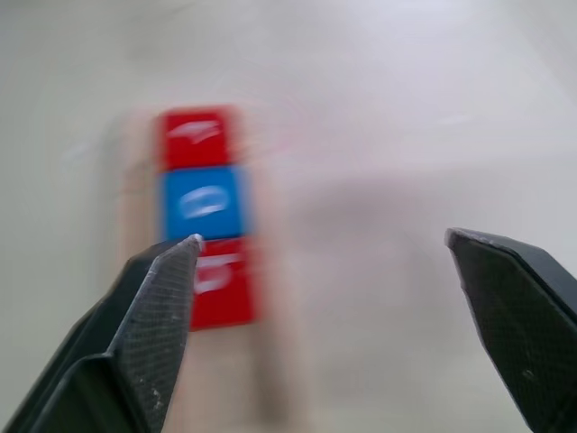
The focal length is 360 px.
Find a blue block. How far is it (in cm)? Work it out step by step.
Pixel: (201, 196)
Edge pixels: (164, 206), (240, 202)
Span in the image = √((240 - 164)² + (206 - 202)²) = 76 px
Physical span ≈ 2.9 cm
Distance from the camera = focal length · physical span / span in the image = 360 · 2.9 / 76 = 13.7 cm
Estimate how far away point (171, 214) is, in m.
0.14
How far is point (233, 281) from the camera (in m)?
0.12
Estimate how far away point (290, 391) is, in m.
0.12
